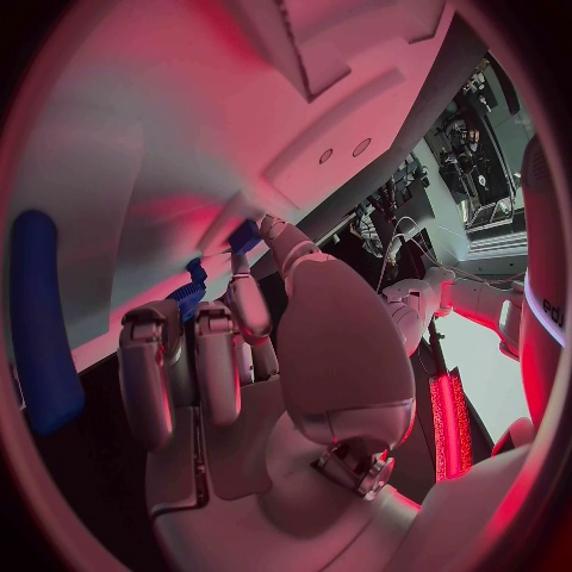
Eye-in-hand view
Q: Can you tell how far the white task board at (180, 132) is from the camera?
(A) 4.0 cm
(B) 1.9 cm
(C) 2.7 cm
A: (A) 4.0 cm
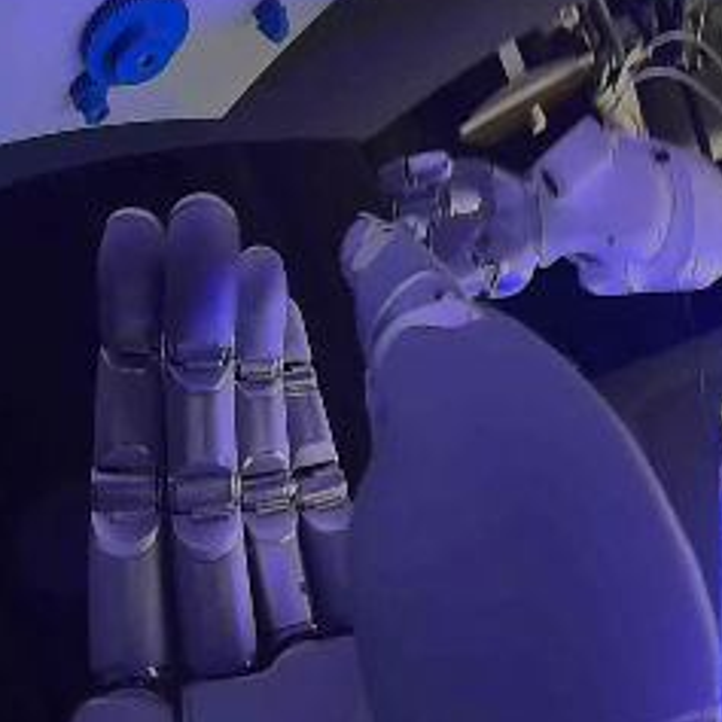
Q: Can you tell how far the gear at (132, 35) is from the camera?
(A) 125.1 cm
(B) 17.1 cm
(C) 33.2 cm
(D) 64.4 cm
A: (B) 17.1 cm
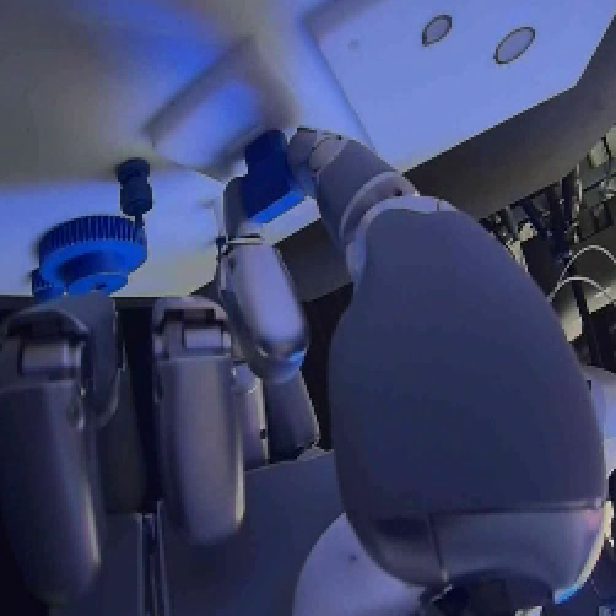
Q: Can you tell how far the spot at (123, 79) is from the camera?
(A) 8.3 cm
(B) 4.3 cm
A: (A) 8.3 cm
